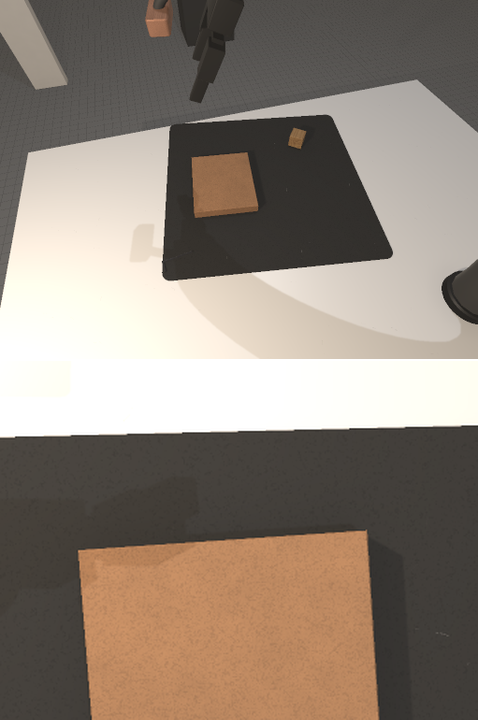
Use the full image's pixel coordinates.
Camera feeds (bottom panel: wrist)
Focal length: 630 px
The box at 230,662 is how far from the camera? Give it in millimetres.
348

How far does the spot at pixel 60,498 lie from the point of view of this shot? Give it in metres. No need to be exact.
0.37

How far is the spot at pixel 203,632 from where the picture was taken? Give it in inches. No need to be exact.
14

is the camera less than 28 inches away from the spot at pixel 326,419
yep

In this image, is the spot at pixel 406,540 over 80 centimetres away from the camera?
nope

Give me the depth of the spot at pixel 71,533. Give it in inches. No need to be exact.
15

